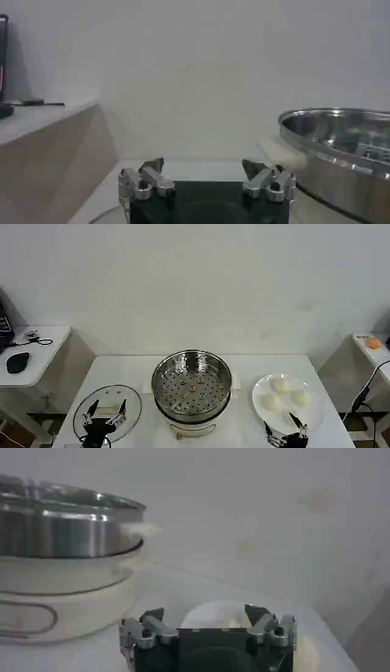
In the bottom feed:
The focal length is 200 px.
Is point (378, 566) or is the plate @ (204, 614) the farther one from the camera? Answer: That's point (378, 566).
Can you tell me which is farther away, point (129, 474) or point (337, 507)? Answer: Point (129, 474) is more distant.
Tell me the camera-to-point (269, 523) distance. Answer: It's 62.4 cm away.
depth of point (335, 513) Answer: Roughly 57.7 cm from the viewpoint.
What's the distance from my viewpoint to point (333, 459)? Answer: The depth is 53.9 cm.
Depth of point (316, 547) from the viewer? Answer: Roughly 61.6 cm.
